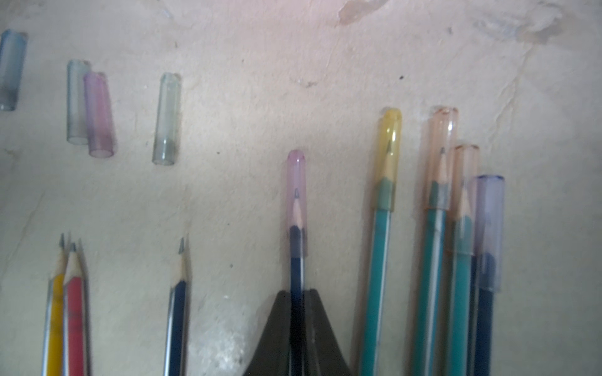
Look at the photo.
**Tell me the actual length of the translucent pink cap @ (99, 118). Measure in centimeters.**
around 5.2 cm

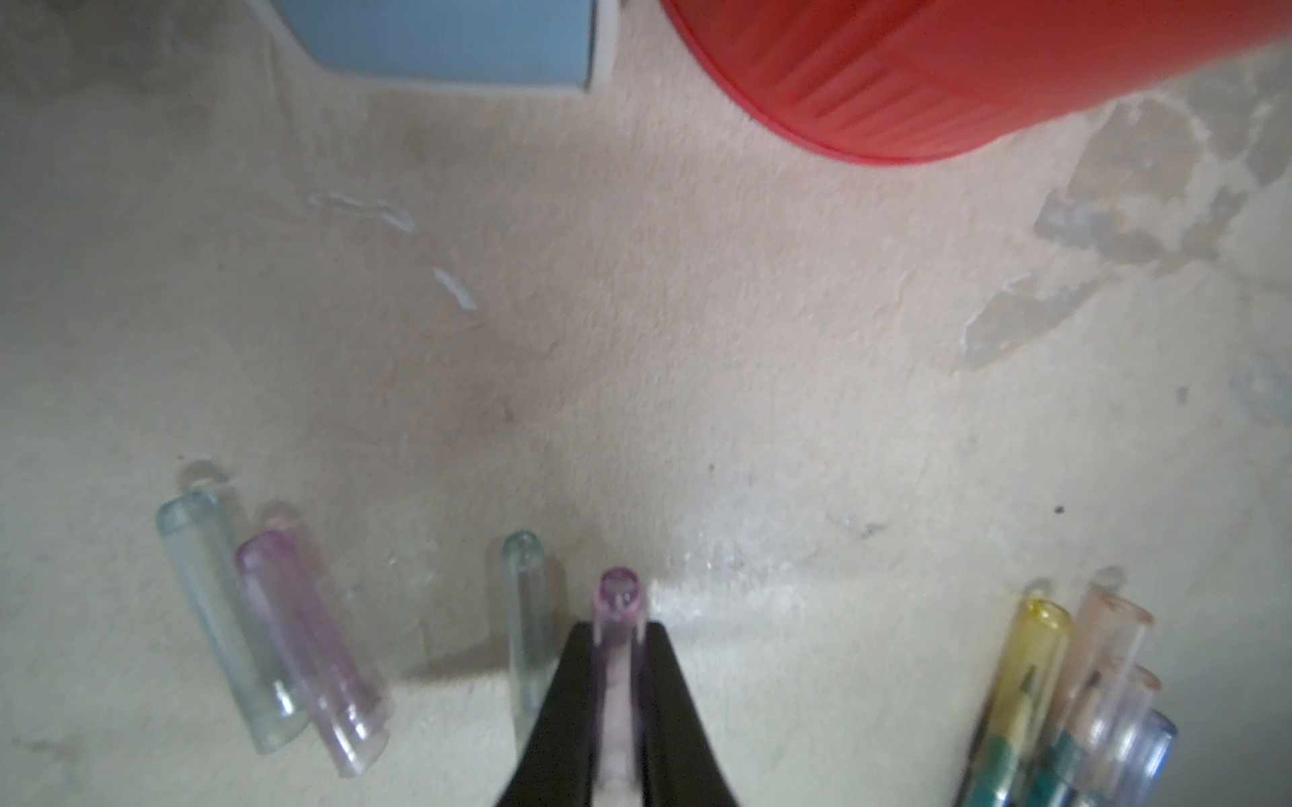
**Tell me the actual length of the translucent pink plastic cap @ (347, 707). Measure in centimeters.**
around 5.1 cm

